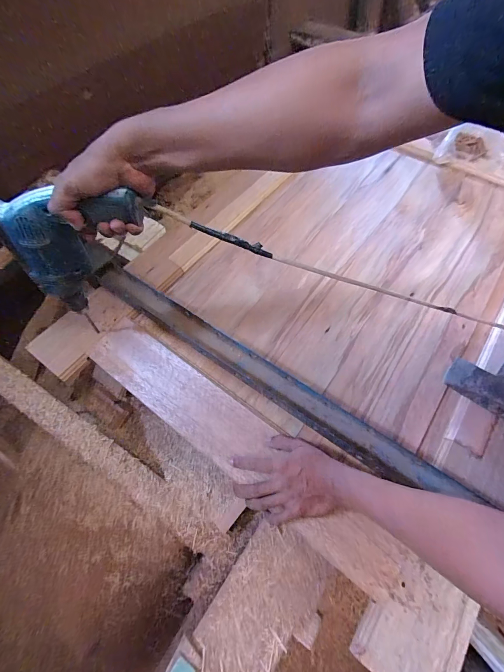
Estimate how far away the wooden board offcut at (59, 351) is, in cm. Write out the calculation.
Edge pixels: (87, 318), (44, 367)
Actual size ≈ 12.6 cm
Apparent size = √((87 - 44)² + (367 - 318)²) = 65 px
Focal length ≈ 310 px
Distance from the camera = focal length · actual size / apparent size = 310 · 12.6 / 65 = 60.1 cm
